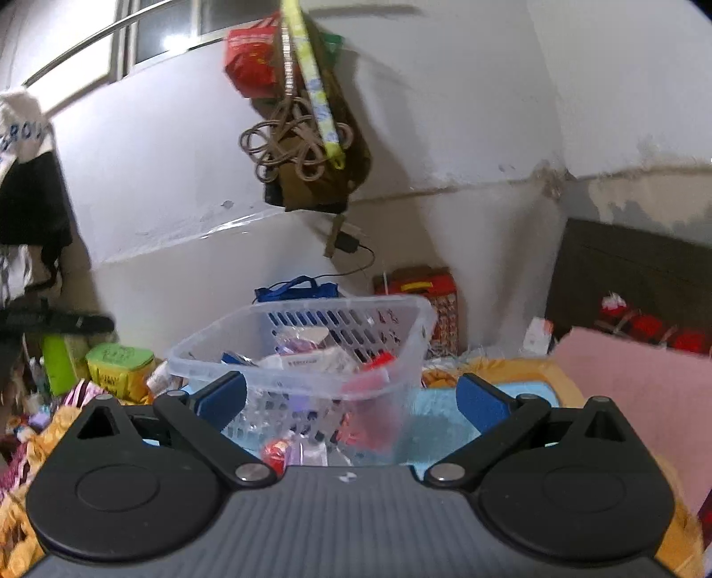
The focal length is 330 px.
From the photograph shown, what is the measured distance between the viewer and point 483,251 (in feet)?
3.516

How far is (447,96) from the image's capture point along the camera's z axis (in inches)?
36.46

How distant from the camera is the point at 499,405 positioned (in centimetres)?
9.3

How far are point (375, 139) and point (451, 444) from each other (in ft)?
3.012

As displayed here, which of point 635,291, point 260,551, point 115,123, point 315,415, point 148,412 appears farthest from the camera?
point 115,123

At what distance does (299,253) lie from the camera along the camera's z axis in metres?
1.037

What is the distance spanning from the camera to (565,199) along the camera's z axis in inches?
40.36

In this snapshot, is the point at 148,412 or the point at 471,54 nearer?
the point at 148,412

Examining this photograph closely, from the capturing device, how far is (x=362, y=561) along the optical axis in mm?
36

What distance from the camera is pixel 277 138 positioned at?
74.1 centimetres

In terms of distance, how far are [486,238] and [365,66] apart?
0.713 meters

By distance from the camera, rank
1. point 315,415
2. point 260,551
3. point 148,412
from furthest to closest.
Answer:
1. point 315,415
2. point 148,412
3. point 260,551

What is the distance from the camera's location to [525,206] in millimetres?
1033

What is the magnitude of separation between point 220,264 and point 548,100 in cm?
133.9

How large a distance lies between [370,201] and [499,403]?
3.198ft

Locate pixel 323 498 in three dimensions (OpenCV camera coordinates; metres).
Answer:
(-0.005, 0.035, 0.050)

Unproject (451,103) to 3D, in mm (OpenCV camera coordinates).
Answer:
(328, -647, 933)

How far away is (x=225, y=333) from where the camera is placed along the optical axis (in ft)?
1.442

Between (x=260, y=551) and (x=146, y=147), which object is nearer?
(x=260, y=551)

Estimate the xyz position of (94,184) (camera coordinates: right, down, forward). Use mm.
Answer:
(-971, -424, 904)

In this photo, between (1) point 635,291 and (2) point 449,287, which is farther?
(2) point 449,287

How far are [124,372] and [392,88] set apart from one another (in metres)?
1.310

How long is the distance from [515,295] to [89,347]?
5.540 feet
